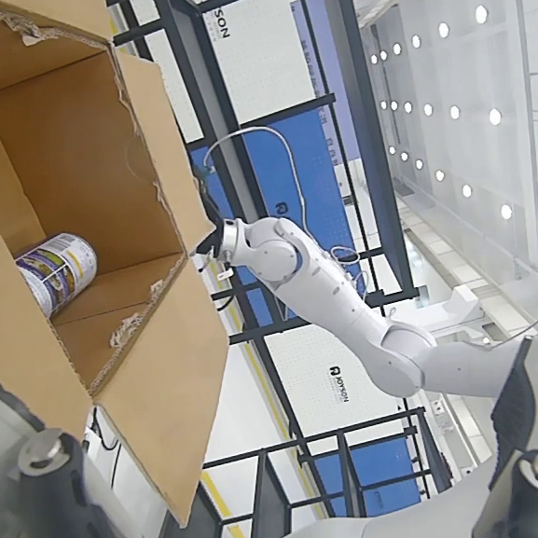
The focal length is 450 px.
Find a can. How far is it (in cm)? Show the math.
Pixel: (55, 272)
Edge pixels: (45, 240), (77, 296)
Span in pixels = √((77 - 45)² + (296 - 240)²) = 64 px
Physical span ≈ 6.1 cm
Depth = focal length × physical span / span in pixels = 450 × 6.1 / 64 = 42.9 cm
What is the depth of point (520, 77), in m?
4.936
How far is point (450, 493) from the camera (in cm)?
51.4
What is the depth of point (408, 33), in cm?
628.0
